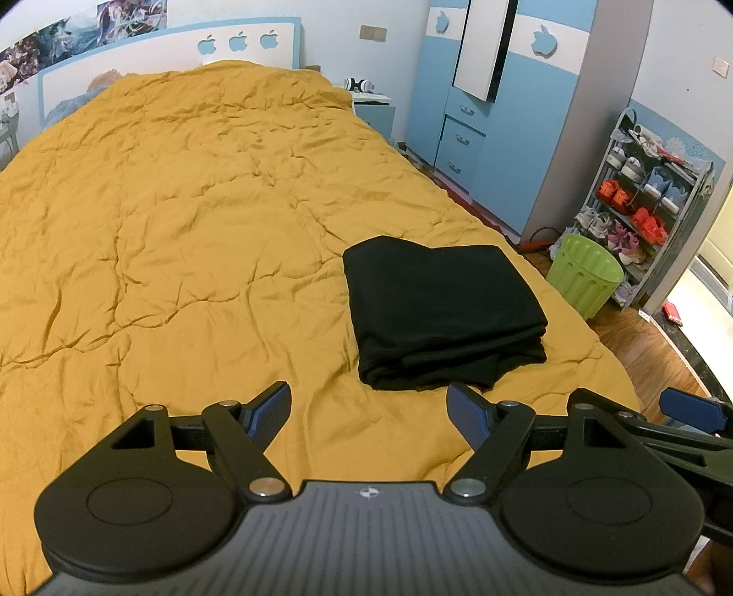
Question: Depth ordering question: the surface at (106,422) in front of the surface at (126,85) relative to the camera? Reply YES or NO.
Answer: YES

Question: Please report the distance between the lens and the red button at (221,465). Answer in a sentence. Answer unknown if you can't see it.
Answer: unknown

Question: Where in the image can you see a yellow quilt? Answer unknown if you can't see it.
Answer: (183,220)

Question: Where in the image do you see the black pants, and how far from the camera (in m)? Answer unknown if you can't see it.
Answer: (437,312), 0.358 metres

